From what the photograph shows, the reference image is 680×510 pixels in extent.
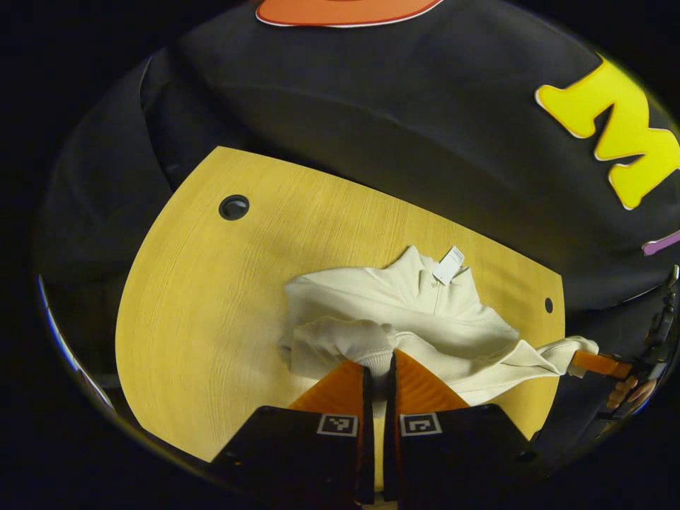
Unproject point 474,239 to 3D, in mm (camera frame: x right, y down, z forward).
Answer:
(286, -40, 425)

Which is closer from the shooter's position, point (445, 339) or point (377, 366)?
point (377, 366)

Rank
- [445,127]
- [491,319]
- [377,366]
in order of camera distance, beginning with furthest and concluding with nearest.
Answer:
[491,319], [445,127], [377,366]

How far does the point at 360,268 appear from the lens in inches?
13.12

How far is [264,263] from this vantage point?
32.4 centimetres

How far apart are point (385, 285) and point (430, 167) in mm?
227

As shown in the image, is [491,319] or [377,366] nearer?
[377,366]

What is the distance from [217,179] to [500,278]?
0.624m

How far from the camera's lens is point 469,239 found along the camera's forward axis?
0.423 metres

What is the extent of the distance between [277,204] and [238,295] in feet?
0.582

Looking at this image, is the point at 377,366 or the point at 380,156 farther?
the point at 380,156

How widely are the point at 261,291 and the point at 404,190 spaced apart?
1.027 ft

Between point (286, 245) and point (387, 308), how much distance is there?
18.7 cm

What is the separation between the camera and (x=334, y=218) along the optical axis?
0.376 meters

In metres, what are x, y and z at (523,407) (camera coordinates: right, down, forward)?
(0.406, 0.419, 0.276)

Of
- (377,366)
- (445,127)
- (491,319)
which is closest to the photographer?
(377,366)

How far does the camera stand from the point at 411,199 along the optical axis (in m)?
0.409

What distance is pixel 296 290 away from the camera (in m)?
0.307

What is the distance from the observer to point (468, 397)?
6.18 inches

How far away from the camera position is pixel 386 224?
0.391m

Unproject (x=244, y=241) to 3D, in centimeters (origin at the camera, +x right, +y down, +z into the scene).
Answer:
(-15.0, -2.5, 33.0)

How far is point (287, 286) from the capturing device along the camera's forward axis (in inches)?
12.21

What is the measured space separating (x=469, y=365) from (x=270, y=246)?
317 mm
